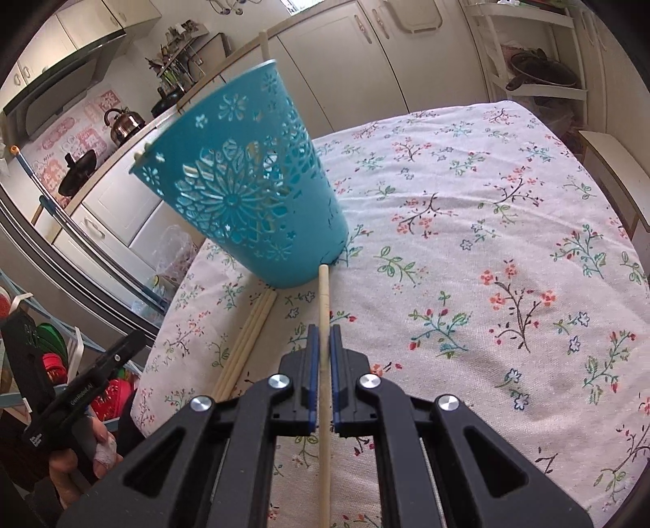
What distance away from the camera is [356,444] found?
11.5cm

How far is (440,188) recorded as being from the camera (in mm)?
204

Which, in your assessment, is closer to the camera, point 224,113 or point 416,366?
point 224,113

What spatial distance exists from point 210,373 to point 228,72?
128.2 cm

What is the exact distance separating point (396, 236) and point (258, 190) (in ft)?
0.374

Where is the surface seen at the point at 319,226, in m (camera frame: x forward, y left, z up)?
(0.183, 0.004, 0.034)

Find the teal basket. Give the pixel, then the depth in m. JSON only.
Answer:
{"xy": [243, 195], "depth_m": 0.137}

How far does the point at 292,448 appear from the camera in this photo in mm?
127

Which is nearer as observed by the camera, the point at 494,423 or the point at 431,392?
the point at 494,423

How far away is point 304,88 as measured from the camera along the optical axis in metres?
0.889

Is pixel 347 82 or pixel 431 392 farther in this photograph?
pixel 347 82

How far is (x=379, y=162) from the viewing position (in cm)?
27.0

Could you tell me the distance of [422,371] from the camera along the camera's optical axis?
0.412 ft

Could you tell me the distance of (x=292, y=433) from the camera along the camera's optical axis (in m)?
0.064

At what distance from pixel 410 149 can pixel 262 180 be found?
0.208 meters

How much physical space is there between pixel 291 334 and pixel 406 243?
113mm

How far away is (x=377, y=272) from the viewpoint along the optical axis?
0.183 metres

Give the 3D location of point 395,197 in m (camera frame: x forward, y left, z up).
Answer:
(0.222, -0.066, 0.071)
